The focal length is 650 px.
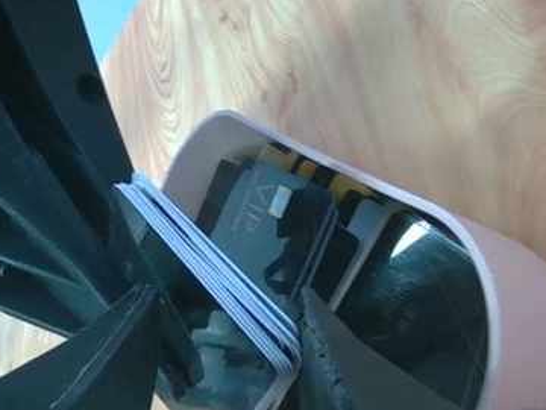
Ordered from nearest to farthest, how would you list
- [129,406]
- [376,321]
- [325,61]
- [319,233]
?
[129,406] → [376,321] → [319,233] → [325,61]

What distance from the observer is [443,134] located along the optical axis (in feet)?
0.711

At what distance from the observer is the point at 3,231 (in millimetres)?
186

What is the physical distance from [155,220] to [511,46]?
0.415ft

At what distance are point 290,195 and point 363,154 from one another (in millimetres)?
35

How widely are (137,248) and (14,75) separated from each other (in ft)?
0.186

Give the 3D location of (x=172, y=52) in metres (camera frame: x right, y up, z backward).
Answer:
(-0.071, 0.106, -0.453)

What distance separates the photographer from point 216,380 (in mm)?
152

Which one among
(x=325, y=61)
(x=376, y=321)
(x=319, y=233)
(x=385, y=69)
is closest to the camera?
(x=376, y=321)

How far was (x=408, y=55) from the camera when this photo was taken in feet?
0.799

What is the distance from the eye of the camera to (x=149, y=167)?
0.421 m

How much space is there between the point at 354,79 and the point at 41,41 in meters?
0.137

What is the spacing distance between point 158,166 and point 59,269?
0.787 feet

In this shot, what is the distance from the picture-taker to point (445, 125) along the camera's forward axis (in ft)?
0.712

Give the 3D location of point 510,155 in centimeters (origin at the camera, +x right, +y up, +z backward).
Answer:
(6.9, 1.4, -19.2)

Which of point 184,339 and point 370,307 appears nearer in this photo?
point 184,339

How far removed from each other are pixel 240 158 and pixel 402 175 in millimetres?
78

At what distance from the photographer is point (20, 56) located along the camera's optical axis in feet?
0.541

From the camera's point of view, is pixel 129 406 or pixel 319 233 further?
pixel 319 233

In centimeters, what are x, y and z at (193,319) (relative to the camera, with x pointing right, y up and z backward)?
(-1.9, -2.7, -15.4)

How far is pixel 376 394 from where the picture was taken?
8.5 centimetres

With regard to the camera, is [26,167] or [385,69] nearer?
[26,167]

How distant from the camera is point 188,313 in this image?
155mm
